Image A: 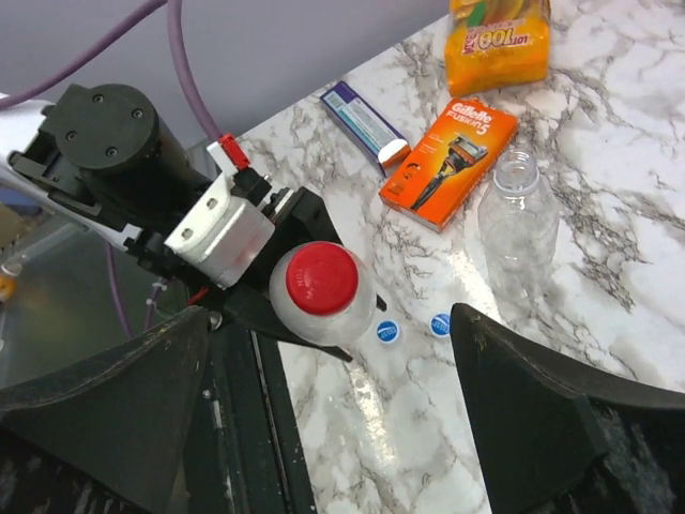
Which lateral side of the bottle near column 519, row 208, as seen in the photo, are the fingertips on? left
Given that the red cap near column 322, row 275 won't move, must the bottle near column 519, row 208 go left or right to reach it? left
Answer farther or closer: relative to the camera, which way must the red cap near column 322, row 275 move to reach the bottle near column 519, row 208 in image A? farther
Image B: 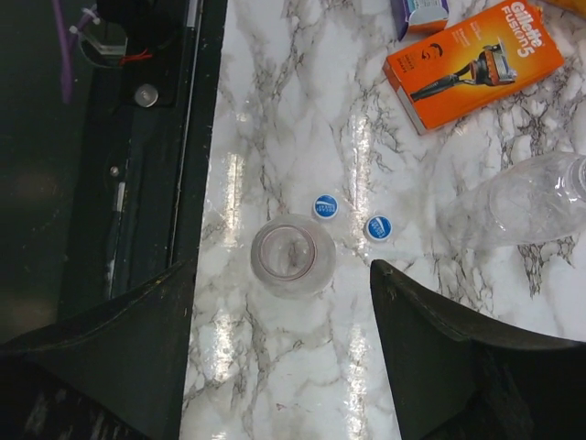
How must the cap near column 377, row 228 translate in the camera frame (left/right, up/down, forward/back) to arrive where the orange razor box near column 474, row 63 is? right by 11.5 cm / up by 18.9 cm / forward by 1.2 cm
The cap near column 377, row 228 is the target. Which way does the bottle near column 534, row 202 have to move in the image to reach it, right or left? left
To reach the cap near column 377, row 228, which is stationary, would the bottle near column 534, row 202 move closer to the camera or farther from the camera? farther
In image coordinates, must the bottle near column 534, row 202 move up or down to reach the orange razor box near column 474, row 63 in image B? up
